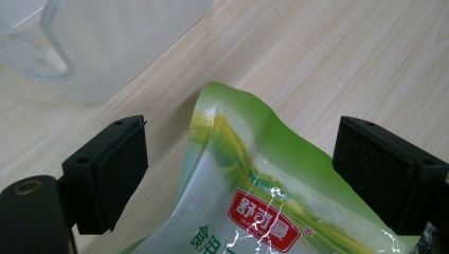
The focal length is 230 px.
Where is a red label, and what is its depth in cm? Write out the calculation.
Location: (259, 219)
Edges: (233, 201), (294, 241)
Apparent span = √((294 - 233)² + (241 - 201)²) = 73 px
Actual span ≈ 3.7 cm
Distance = focal length × actual span / apparent span = 230 × 3.7 / 73 = 11.7 cm
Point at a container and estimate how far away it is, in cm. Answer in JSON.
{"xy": [79, 44], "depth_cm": 9.1}
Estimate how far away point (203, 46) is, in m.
0.175
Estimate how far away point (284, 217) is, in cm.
12.5
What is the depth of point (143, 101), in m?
0.157
